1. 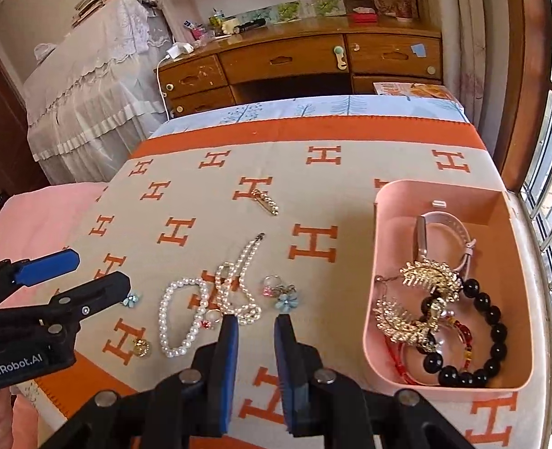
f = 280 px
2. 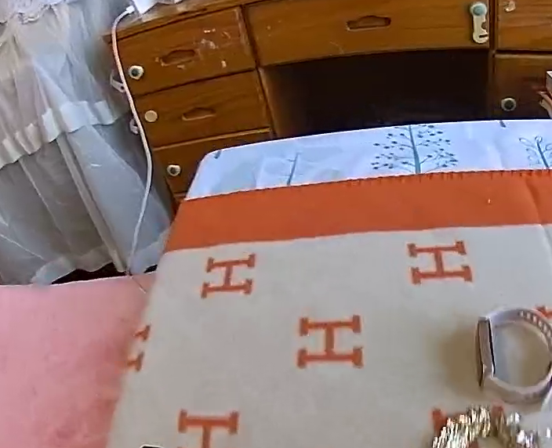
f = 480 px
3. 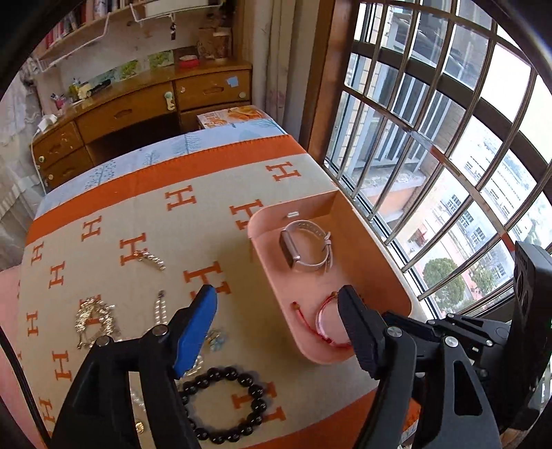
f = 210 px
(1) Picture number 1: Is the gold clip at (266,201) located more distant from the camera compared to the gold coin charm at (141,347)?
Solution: yep
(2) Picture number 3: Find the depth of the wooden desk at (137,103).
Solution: 0.628 m
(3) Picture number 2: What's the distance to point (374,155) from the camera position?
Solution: 0.488 m
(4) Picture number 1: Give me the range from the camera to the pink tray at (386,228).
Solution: 0.256 m
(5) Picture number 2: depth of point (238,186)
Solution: 0.504 m
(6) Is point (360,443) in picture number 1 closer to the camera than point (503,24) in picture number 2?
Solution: yep
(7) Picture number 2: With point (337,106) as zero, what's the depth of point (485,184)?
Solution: -0.792 m
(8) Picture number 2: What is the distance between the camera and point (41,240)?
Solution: 1.367 m
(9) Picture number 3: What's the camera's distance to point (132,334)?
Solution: 0.182 m
